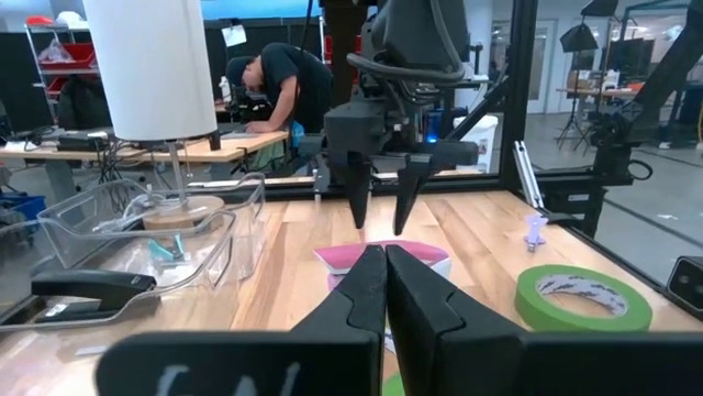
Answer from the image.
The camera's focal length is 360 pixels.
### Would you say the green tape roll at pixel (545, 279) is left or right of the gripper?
Right

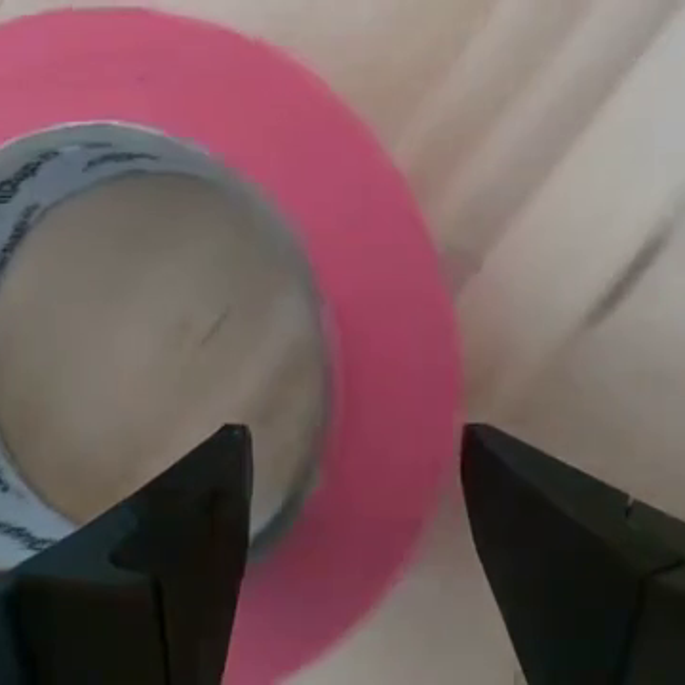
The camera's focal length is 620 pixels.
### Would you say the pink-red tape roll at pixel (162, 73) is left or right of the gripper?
Left

